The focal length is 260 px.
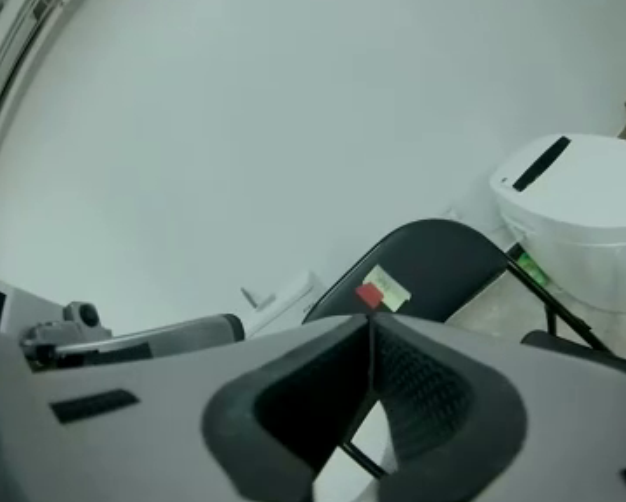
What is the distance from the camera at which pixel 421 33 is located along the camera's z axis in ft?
2.565

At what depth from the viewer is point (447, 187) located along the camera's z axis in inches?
39.61

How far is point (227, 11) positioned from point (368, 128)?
81.3cm

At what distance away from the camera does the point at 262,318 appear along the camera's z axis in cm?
91.8

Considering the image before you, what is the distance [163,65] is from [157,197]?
0.597 metres

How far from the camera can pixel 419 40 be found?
31.30 inches

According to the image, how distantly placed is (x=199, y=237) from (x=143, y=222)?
0.308 m

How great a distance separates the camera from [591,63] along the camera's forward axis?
0.652 metres

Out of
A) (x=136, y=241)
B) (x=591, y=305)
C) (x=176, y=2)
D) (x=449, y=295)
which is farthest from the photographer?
(x=136, y=241)

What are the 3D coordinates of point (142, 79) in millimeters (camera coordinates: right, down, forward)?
(-826, -722, 974)

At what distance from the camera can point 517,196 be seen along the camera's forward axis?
0.684 meters

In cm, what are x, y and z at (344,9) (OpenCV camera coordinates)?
(8.6, -97.3, 78.6)

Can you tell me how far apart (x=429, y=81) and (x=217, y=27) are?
955mm

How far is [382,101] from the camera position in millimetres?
914

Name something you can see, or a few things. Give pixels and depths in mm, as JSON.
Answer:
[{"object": "backrest", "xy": [429, 262], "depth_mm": 456}]

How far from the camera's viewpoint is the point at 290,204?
3.638 feet

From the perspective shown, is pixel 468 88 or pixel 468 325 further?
pixel 468 325

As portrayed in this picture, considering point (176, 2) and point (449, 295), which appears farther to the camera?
point (176, 2)
